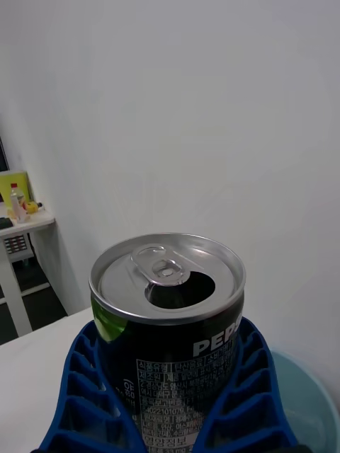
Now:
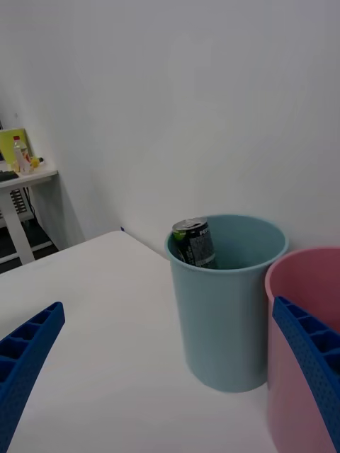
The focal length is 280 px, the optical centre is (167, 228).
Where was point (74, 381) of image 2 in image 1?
out of view
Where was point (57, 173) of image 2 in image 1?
[54, 221]
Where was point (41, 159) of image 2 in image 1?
[40, 204]
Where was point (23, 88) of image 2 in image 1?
[25, 135]
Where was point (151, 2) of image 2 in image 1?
[149, 69]
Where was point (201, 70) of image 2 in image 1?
[208, 150]
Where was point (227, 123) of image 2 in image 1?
[242, 218]
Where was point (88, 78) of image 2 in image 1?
[84, 136]
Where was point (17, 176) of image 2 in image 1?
[11, 225]
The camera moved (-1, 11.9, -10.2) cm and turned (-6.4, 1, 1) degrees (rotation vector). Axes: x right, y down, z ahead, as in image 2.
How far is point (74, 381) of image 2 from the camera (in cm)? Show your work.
Match in image 1: out of view, so can't triangulate
Depth ≈ 45.9 cm
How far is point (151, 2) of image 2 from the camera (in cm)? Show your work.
Match in image 1: (149, 69)
Lens distortion: too large to triangulate
Depth ≈ 50.9 cm
